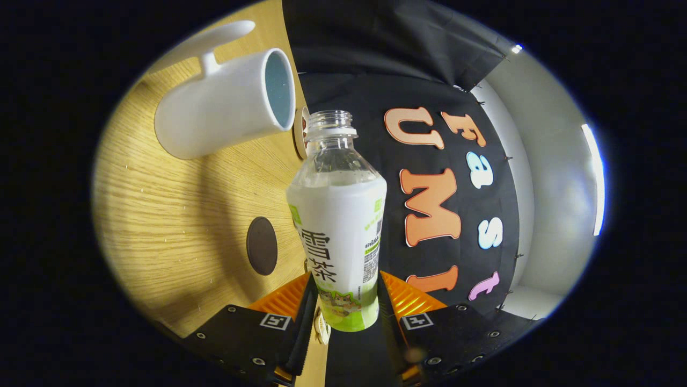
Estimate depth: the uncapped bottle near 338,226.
83 mm

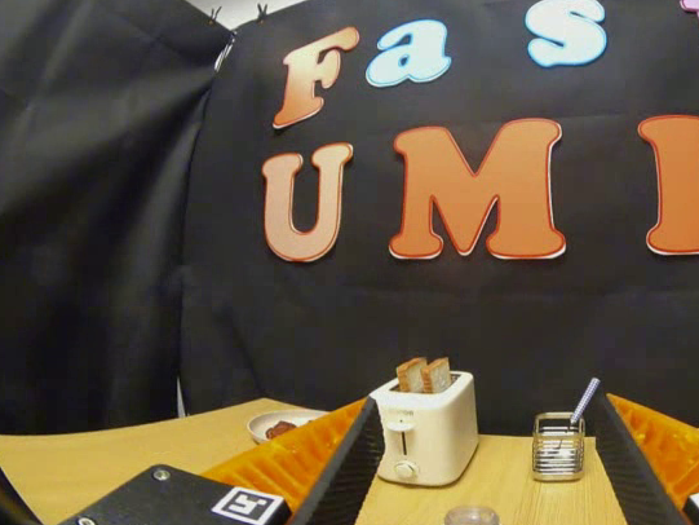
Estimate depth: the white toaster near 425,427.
499 mm

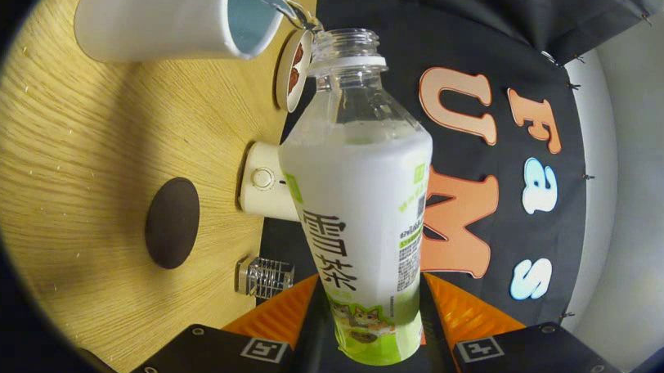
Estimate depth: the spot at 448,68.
769 mm

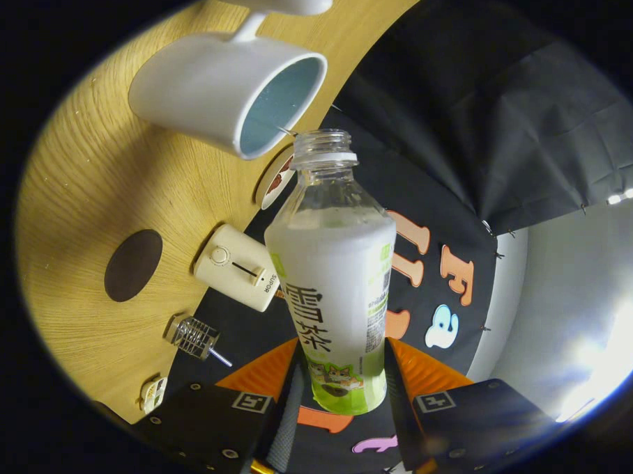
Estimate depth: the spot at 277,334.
593 mm

